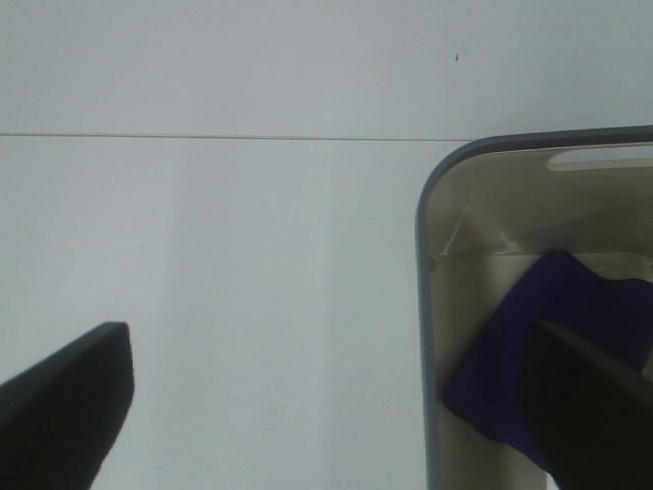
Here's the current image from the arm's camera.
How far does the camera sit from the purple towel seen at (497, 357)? 0.428 meters.
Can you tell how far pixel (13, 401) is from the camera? 0.082 meters.
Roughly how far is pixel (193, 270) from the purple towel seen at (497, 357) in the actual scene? 0.287 meters.
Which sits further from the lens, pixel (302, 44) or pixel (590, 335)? Pixel (302, 44).
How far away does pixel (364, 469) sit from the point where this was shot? 0.433 meters.
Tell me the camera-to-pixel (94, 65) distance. 0.570 meters.
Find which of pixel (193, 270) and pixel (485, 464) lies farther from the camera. Pixel (193, 270).
